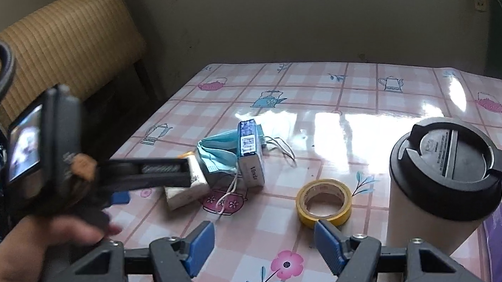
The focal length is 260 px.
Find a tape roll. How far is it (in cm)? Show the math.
Pixel: (334, 187)
Edges: (296, 205), (350, 201)
Apparent size = sqrt((350 - 296)**2 + (205 - 201)**2) = 54 px
Physical size ~ 5.8 cm
Distance = focal length * physical size / apparent size = 260 * 5.8 / 54 = 27.9 cm
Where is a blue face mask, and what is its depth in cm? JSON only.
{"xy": [216, 151], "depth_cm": 35.6}
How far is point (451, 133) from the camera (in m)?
0.151
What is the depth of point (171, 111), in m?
0.518
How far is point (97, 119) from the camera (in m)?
1.307
